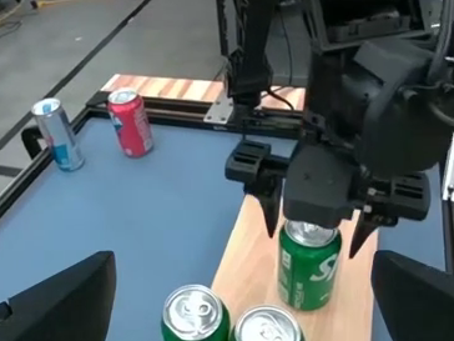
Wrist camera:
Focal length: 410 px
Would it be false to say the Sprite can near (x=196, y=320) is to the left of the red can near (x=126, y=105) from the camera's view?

yes

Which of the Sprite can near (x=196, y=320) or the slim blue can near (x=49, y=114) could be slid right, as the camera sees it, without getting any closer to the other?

the Sprite can

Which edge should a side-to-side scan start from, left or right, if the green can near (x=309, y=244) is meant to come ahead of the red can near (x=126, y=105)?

right

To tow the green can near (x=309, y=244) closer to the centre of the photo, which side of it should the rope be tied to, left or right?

left

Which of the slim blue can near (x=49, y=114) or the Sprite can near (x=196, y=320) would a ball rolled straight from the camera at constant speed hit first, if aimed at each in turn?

the Sprite can

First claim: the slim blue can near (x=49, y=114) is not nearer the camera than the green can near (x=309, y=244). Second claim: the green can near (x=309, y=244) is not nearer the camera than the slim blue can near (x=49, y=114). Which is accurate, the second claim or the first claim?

the first claim

